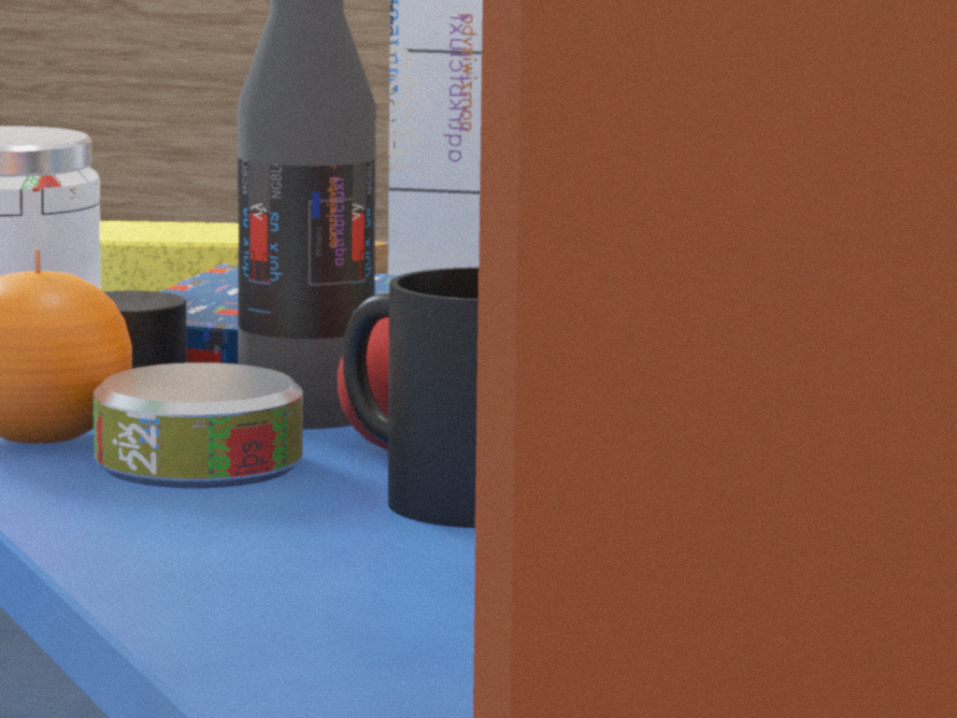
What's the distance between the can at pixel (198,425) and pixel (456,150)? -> 384 mm
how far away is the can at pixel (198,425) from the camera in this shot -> 1142 mm
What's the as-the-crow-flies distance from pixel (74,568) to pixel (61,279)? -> 208 mm
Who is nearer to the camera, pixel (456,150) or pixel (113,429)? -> pixel (113,429)
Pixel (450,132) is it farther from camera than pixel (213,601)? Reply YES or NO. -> YES
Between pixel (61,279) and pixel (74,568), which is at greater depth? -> pixel (61,279)
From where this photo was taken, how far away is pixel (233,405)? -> 1147 mm
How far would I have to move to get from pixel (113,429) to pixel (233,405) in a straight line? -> 50 mm
